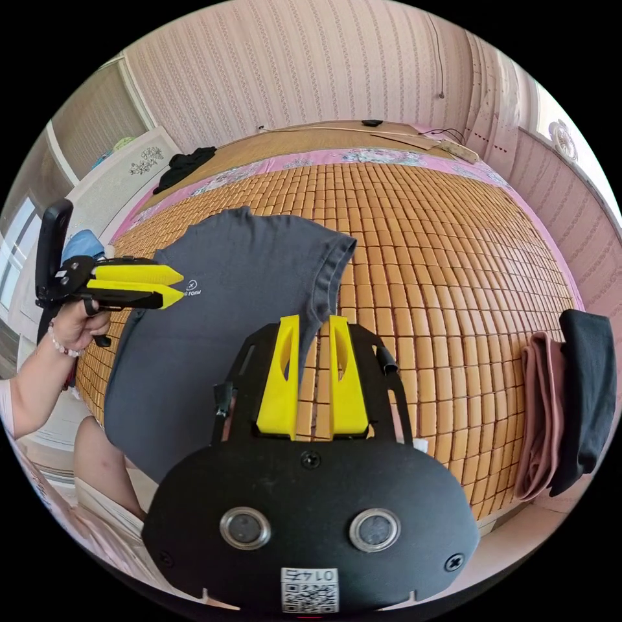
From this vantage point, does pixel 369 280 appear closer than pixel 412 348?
No

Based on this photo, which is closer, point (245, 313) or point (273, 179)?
point (245, 313)

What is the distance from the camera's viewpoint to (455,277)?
20.3 cm

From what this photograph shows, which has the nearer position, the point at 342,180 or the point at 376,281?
the point at 376,281

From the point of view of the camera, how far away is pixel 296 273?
241 millimetres

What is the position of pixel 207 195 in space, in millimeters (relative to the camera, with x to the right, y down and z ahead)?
(-341, -396, 452)

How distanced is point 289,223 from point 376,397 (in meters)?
0.302

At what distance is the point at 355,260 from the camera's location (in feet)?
0.786

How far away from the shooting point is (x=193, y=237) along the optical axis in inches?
13.18

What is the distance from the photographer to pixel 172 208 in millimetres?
481

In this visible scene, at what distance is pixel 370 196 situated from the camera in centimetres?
29.8

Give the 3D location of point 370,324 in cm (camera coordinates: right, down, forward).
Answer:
(6.4, 0.7, 19.5)

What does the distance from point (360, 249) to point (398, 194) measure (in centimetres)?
19.0

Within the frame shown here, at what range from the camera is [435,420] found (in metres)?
0.143

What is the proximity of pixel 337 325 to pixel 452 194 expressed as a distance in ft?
1.504

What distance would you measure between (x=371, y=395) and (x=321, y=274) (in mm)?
188

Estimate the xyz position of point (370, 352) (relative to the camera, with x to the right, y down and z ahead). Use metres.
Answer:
(0.029, 0.017, 0.087)

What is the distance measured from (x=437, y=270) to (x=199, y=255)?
40.6cm

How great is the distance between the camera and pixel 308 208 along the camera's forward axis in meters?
0.303

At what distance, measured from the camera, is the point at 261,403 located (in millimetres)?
65

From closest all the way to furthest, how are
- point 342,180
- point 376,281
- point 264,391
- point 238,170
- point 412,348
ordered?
point 264,391 → point 412,348 → point 376,281 → point 342,180 → point 238,170

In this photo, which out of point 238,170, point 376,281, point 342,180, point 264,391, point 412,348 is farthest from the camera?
point 238,170

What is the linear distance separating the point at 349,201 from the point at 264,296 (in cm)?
24.4
